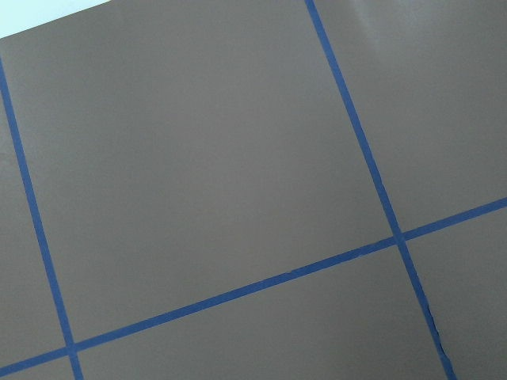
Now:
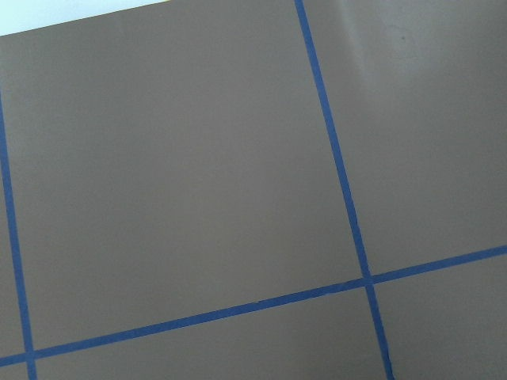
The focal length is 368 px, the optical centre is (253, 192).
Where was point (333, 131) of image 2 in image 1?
[347, 92]
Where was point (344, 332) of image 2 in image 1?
[381, 292]
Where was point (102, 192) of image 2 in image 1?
[122, 180]
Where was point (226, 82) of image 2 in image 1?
[233, 56]
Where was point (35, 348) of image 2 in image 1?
[75, 341]
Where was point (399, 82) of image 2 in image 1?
[408, 35]
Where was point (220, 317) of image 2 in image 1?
[254, 290]
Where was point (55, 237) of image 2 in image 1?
[81, 230]
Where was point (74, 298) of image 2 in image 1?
[108, 288]
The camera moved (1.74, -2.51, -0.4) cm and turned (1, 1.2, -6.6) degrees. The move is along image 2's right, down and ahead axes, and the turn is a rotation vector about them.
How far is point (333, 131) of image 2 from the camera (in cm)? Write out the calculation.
Match in image 1: (347, 92)
Lens distortion: small
Without the rotation = (347, 92) rotated by (-1, -1.2, 6.6) degrees = (349, 110)
Disparity in y = 110 - 131 = -21 px
Pixels from centre = 110 - 192 = -82 px
Depth = (focal length * move down - pixels from centre * move ahead) / disparity = (368 * (-2.51) - (-82) * (-0.4)) / (-21) = (-923.68 - 32.8) / (-21) = -956.48 / (-21) = 45.5 cm
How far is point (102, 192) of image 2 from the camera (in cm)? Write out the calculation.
Match in image 1: (122, 180)
Lens distortion: small
Without the rotation = (122, 180) rotated by (-1, -1.2, 6.6) degrees = (115, 171)
Disparity in y = 171 - 192 = -21 px
Pixels from centre = 171 - 192 = -21 px
Depth = (focal length * move down - pixels from centre * move ahead) / disparity = (368 * (-2.51) - (-21) * (-0.4)) / (-21) = (-923.68 - 8.4) / (-21) = -932.08 / (-21) = 44.4 cm
